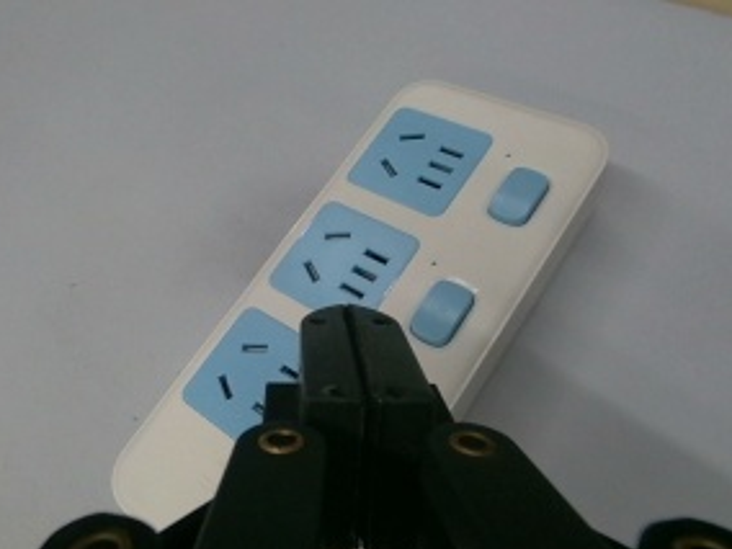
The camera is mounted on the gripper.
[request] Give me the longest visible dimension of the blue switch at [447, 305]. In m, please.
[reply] In the real world, the longest dimension of the blue switch at [447, 305] is about 0.018m.
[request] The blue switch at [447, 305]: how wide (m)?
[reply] The blue switch at [447, 305] is approximately 0.012m in width.
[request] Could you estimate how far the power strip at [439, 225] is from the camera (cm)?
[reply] The power strip at [439, 225] has a depth from the camera of 16.2cm.
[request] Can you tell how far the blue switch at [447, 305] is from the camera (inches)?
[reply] The camera is separated from the blue switch at [447, 305] by 5.9in.
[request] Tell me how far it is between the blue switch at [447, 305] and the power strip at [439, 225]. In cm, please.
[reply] The distance of the blue switch at [447, 305] from the power strip at [439, 225] is about 2.6cm.
